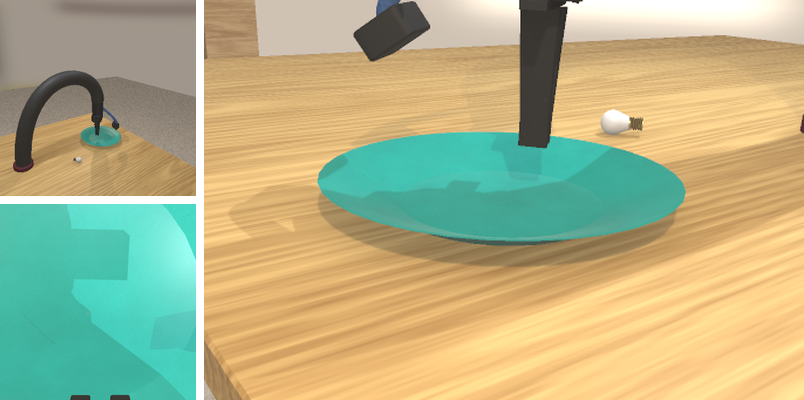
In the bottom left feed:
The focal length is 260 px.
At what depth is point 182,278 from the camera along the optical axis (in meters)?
0.11

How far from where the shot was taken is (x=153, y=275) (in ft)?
0.36

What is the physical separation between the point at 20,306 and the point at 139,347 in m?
0.06

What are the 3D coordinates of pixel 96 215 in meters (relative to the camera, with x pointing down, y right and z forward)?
(-0.032, 0.000, 0.097)

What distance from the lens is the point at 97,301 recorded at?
11.9cm

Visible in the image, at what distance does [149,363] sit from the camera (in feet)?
0.47

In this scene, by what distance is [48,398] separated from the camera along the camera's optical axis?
162 millimetres

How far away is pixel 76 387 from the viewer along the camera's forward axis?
15.6 cm

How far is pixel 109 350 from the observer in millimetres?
137

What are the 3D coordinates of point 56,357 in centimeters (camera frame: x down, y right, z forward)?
(3.0, -2.2, 14.1)

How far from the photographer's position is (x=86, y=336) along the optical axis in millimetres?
132

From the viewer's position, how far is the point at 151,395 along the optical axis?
155 mm

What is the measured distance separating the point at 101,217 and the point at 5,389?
0.12 m

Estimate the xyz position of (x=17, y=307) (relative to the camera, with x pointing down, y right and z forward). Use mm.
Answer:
(3, -37, 123)
